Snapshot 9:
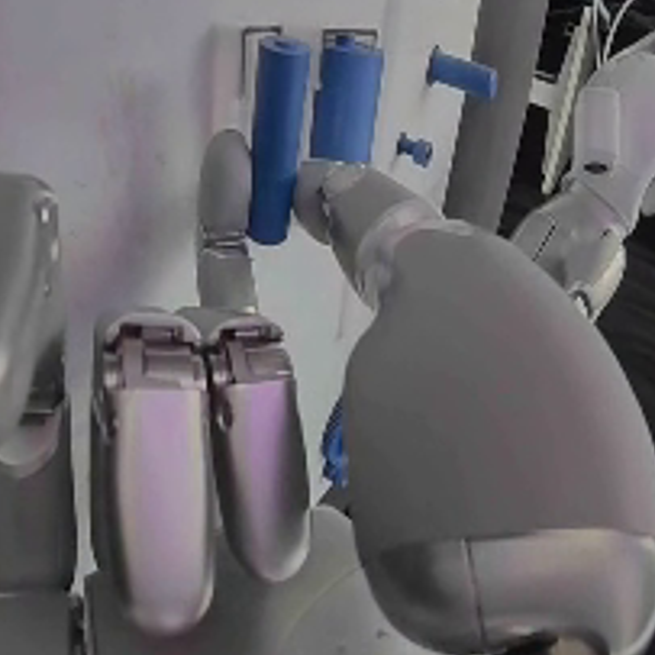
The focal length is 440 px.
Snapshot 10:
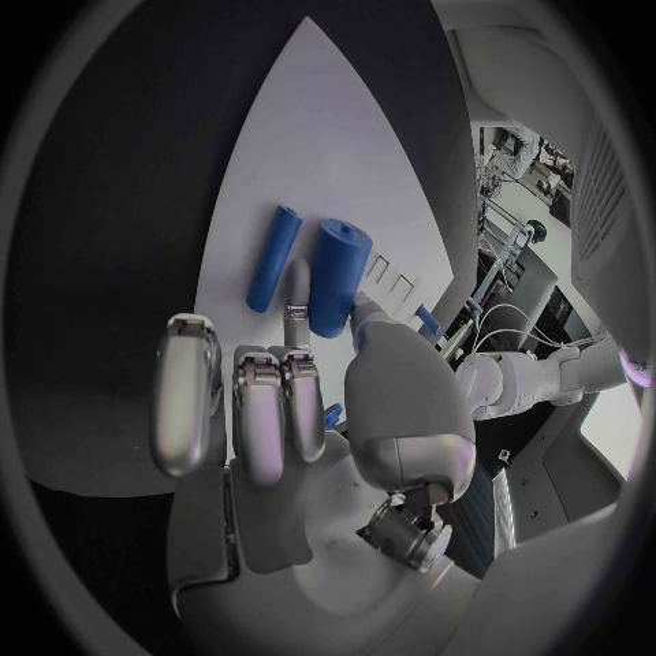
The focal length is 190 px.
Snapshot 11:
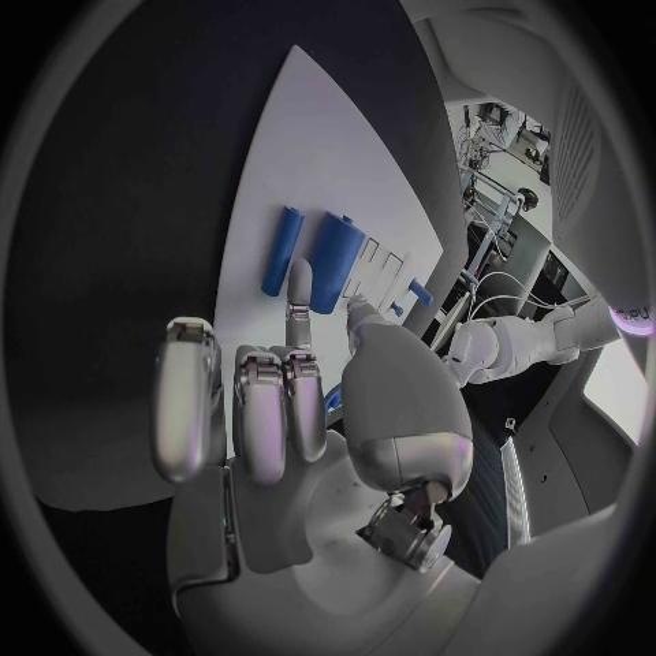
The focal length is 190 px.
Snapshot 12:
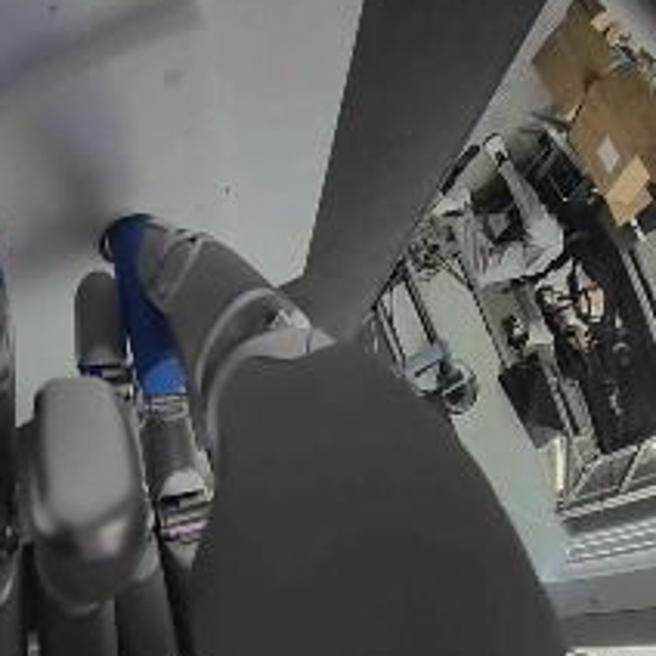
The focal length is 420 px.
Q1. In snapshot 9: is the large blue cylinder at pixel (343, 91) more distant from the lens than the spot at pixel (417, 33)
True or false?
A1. False

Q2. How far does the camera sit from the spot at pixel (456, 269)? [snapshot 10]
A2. The spot at pixel (456, 269) is at a depth of 31.7cm.

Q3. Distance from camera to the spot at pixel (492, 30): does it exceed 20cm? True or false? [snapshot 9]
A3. True

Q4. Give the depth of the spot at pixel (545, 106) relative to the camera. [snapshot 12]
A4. The scene depth at the spot at pixel (545, 106) is 222.7cm.

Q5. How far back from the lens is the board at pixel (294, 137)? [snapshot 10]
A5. The scene depth at the board at pixel (294, 137) is 7.2cm.

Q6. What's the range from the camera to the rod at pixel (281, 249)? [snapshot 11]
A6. Seen from the camera, the rod at pixel (281, 249) lies at a depth of 11.2cm.

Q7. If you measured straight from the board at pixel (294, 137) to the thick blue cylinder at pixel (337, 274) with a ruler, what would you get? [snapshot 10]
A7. The actual distance between the board at pixel (294, 137) and the thick blue cylinder at pixel (337, 274) is close to 6.4cm.

